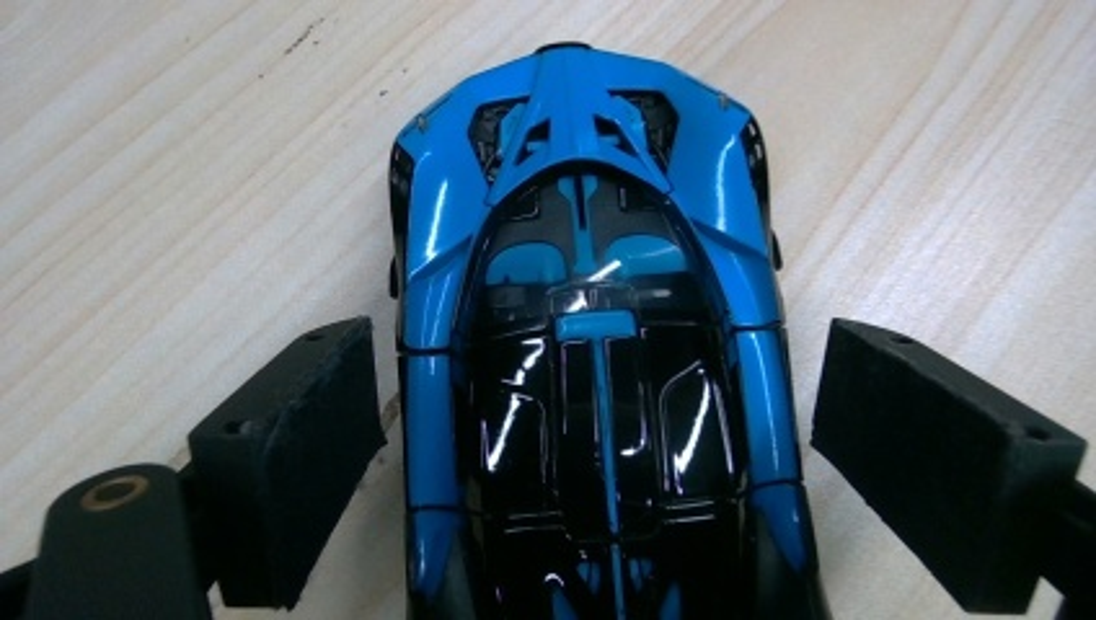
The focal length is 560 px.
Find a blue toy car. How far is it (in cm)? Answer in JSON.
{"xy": [606, 497], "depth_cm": 7.2}
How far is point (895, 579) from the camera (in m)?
0.104
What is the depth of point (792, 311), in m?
0.115
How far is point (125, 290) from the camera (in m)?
0.124
